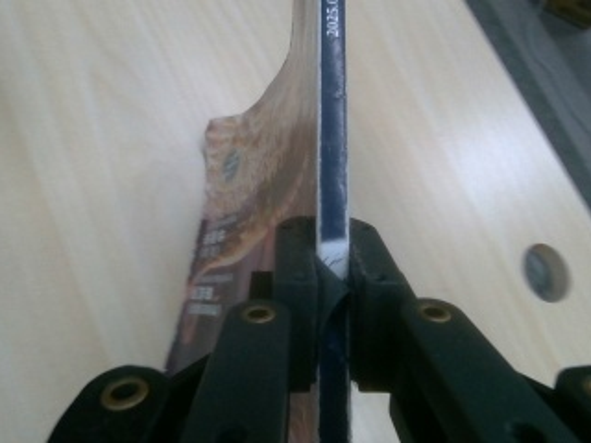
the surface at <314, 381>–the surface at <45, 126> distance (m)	0.248
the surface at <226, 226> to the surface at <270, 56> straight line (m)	0.153
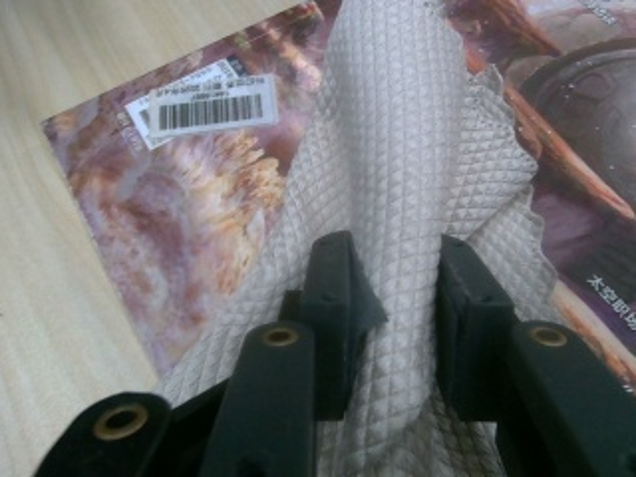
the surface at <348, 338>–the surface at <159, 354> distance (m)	0.061
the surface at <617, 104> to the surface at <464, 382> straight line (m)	0.117
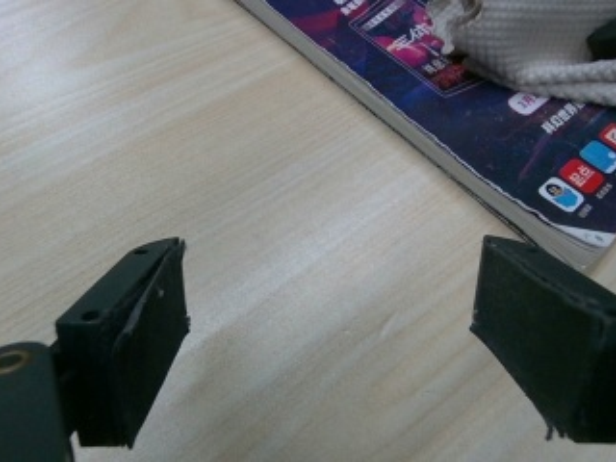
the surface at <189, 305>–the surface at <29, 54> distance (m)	0.139
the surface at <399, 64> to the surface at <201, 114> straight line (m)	0.085
